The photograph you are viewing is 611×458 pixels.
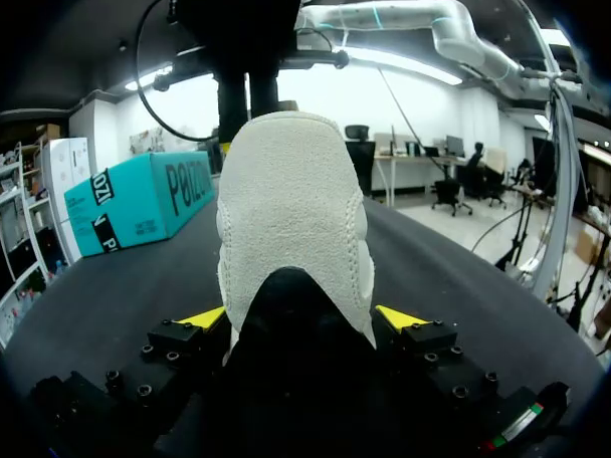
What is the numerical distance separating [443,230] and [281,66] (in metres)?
2.474

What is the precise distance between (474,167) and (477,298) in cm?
312.9

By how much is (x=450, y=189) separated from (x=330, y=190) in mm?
3188

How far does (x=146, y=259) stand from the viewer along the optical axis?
250 mm

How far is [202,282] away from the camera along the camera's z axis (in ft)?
0.630

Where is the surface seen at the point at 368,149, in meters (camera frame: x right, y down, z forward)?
(0.633, -0.809, 1.972)

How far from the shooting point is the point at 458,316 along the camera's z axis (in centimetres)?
11.5

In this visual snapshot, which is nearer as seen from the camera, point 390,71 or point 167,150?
point 167,150

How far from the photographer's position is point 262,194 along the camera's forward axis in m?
0.080

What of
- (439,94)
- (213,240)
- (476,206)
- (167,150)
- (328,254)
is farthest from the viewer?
(439,94)

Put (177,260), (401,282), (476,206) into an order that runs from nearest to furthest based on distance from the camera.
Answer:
(401,282) < (177,260) < (476,206)

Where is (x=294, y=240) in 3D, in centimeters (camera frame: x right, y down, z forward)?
(-0.4, 0.4, 7.8)

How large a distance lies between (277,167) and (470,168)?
3.277m

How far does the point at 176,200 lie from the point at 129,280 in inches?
8.35

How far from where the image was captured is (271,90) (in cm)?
12.6

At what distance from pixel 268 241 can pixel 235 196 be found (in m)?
0.023

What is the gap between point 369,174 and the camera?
83.02 inches

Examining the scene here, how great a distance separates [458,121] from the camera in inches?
129.79

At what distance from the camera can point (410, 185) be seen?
3539 millimetres

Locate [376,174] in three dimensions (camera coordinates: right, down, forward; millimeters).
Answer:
(1131, -880, 3189)

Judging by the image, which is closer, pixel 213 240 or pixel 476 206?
pixel 213 240

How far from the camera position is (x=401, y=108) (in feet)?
9.758

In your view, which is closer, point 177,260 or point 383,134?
point 177,260
